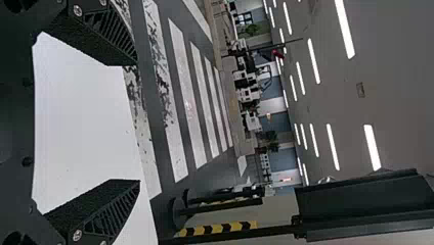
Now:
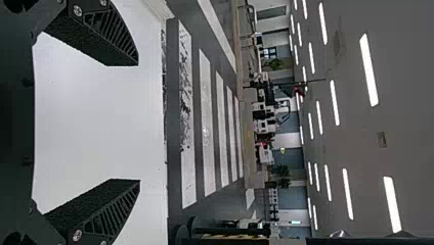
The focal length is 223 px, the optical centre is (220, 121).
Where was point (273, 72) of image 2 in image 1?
[251, 39]
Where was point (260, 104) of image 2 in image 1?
[241, 72]
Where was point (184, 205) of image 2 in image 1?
[177, 179]
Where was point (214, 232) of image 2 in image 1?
[210, 199]
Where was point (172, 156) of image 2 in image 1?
[156, 133]
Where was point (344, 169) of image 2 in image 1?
[328, 125]
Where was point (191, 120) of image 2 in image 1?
[171, 95]
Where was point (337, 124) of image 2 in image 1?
[318, 82]
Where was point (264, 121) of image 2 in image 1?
[247, 90]
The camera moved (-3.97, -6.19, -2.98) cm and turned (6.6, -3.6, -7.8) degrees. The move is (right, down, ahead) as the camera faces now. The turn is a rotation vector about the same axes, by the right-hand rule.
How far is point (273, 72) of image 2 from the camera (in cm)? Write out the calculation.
Same point in image 1: (251, 39)
Lens distortion: small
Corrected for the turn = (251, 39) rotated by (-6.6, 3.6, 7.8) degrees = (273, 72)
Shift in x = 273 - 273 = 0 px, too small to triangulate
Estimated depth ~ 1446.5 cm
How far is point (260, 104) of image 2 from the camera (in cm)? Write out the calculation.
Same point in image 1: (241, 72)
Lens distortion: small
Corrected for the turn = (241, 72) rotated by (-6.6, 3.6, 7.8) degrees = (259, 102)
Shift in y = 102 - 104 = -2 px, too small to triangulate
Estimated depth ~ 931.5 cm
